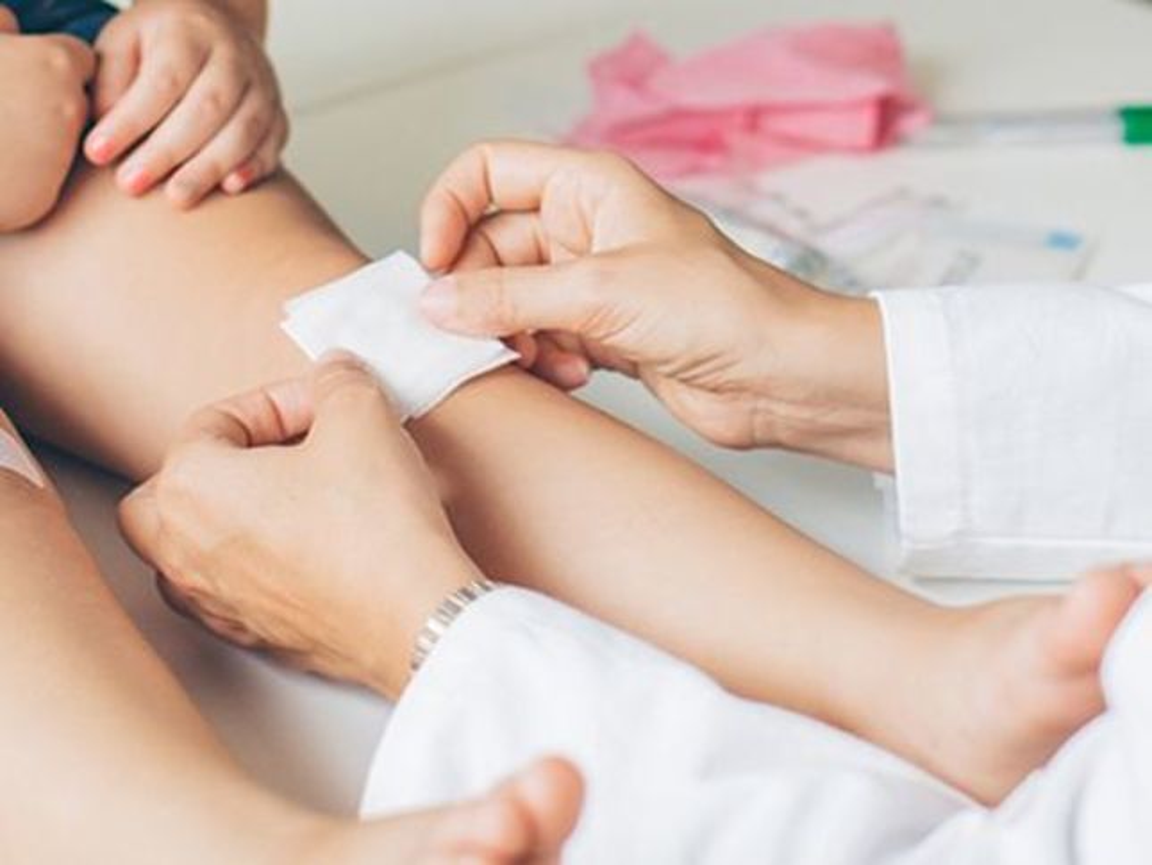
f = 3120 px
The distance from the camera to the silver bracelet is 42.0 inches.
